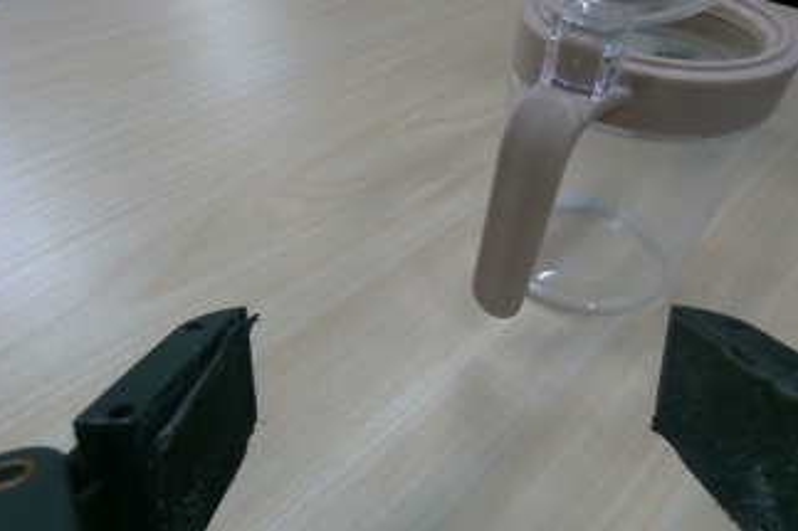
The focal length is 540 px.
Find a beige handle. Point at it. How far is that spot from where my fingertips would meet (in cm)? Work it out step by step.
Where the fingertips would meet: pixel (460, 332), depth ≈ 11.4 cm
Beige handle: pixel (552, 117), depth ≈ 12.9 cm
Ahead = object depth − fingertip depth = 12.9 − 11.4 = 1.5 cm
Right of the fingertips ≈ 2.3 cm
Down from the fingertips ≈ -5.1 cm
Total distance = √(ahead² + right² + down²) = √(1.5² + 2.3² + (-5.1)²) = 5.8 cm
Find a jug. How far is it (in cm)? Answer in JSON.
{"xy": [648, 80], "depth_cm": 13.3}
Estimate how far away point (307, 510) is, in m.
0.151
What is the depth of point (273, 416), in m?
0.170
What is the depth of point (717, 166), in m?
0.161
